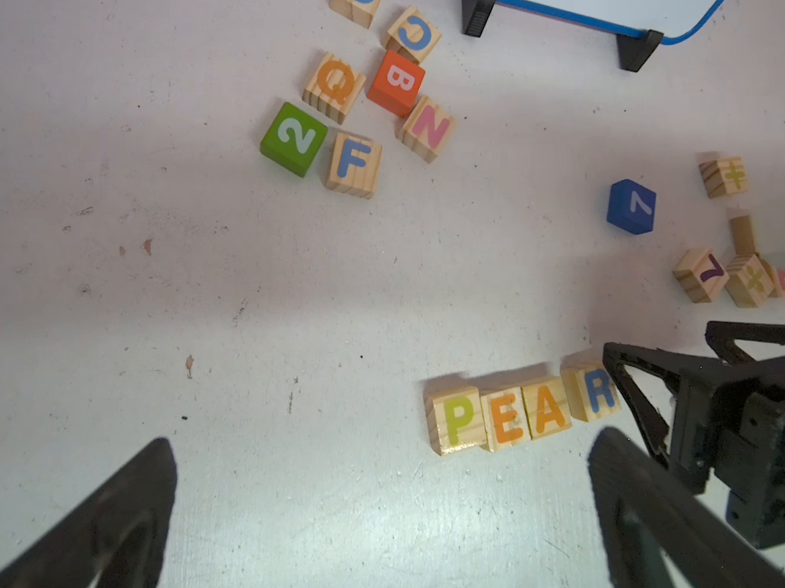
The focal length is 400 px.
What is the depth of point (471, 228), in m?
0.273
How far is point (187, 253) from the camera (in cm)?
22.0
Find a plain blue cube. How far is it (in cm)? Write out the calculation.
Pixel: (632, 199)
Endpoints: (628, 231), (635, 182)
Size in pixels = sqrt((635 - 628)^2 + (231 - 182)^2) = 49 px
True size: about 3.5 cm
Distance = focal length * true size / size in pixels = 400 * 3.5 / 49 = 28.6 cm
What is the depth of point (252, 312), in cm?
22.3
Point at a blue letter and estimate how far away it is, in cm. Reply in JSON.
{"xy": [351, 144], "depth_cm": 24.3}
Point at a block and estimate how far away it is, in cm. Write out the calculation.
Pixel: (398, 80)
Endpoints: (385, 108), (409, 60)
Size in pixels = sqrt((409 - 385)^2 + (108 - 60)^2) = 54 px
True size: about 3.3 cm
Distance = focal length * true size / size in pixels = 400 * 3.3 / 54 = 24.4 cm
